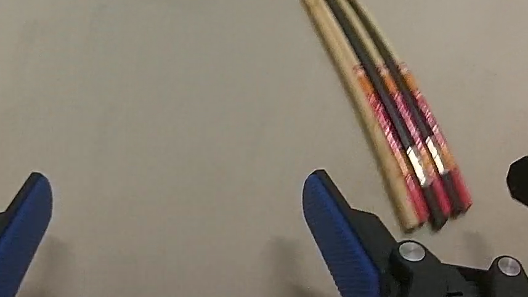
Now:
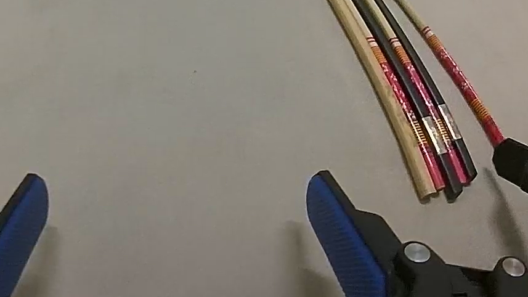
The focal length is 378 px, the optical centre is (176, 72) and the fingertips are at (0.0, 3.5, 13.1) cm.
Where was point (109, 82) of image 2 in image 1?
[101, 106]
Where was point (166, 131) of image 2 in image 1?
[157, 154]
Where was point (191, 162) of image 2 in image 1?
[181, 183]
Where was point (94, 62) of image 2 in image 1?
[87, 86]
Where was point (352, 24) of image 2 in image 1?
[339, 52]
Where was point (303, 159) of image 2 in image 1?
[291, 181]
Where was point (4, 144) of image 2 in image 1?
[1, 160]
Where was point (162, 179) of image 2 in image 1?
[154, 197]
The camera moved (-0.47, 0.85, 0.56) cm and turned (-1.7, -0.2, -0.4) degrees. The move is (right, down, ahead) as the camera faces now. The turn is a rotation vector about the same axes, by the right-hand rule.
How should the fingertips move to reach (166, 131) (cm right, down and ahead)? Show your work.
In image 1: (157, 154)
Lens distortion: too large to triangulate
Depth ≈ 15.1 cm
Right of the camera = (x - centre x) · depth / focal length = (166 - 176) · 15.1 / 378 = -0.4 cm
Down from the camera = (y - centre y) · depth / focal length = (131 - 72) · 15.1 / 378 = 2.4 cm
Offset = (right, down, depth) - fingertips = (-0.4, 2.4, 15.1) - (0.0, 3.5, 13.1) = (-0.4, -1.1, 2.0) cm
Between the fingers? no
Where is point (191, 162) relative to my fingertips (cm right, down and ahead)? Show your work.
In image 1: (181, 183)
Lens distortion: too large to triangulate
Depth ≈ 14.3 cm
Right of the camera = (x - centre x) · depth / focal length = (191 - 176) · 14.3 / 378 = 0.6 cm
Down from the camera = (y - centre y) · depth / focal length = (162 - 72) · 14.3 / 378 = 3.4 cm
Offset = (right, down, depth) - fingertips = (0.6, 3.4, 14.3) - (0.0, 3.5, 13.1) = (0.6, -0.1, 1.2) cm
Between the fingers? maybe
